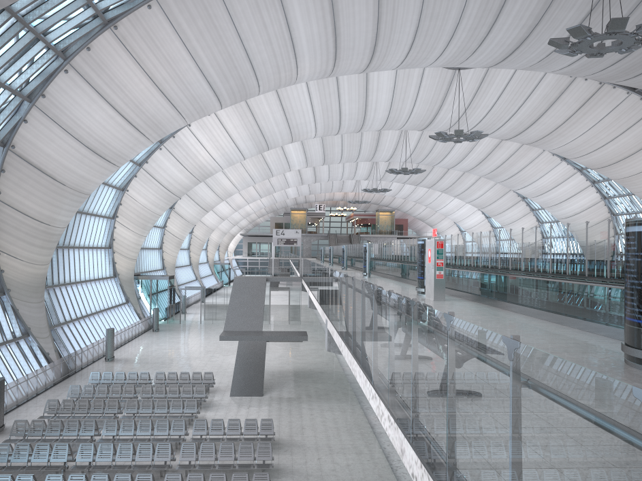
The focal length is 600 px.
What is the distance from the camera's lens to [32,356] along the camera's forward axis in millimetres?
28312

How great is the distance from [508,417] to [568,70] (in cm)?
3601

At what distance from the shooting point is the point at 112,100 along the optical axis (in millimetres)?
26547

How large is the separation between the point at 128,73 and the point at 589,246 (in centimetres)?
1998

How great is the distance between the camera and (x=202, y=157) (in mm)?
45706

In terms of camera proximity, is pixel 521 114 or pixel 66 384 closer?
pixel 66 384

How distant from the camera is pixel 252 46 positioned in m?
27.1

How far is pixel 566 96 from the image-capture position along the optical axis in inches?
1740

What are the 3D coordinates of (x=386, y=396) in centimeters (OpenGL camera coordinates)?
(60, -143, -550)

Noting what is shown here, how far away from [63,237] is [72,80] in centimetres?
1358

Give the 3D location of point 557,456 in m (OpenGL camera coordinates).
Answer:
(0.81, -0.74, -2.08)

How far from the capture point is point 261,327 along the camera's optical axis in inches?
1042

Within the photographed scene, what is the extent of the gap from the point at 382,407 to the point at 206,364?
1152 inches

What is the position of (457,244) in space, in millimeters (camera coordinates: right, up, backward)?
(5670, -170, -25149)

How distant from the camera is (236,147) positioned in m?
46.5

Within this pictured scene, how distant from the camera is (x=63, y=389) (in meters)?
27.2

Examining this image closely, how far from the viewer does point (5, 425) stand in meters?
21.3

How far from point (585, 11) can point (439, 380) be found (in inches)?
1141

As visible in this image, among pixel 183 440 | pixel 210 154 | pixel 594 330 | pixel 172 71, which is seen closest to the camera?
pixel 594 330

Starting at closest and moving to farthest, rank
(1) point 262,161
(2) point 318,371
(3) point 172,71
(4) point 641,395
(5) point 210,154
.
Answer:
1. (4) point 641,395
2. (3) point 172,71
3. (2) point 318,371
4. (5) point 210,154
5. (1) point 262,161

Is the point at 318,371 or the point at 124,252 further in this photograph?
the point at 124,252

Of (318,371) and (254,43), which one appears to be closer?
(254,43)

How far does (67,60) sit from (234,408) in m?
15.4
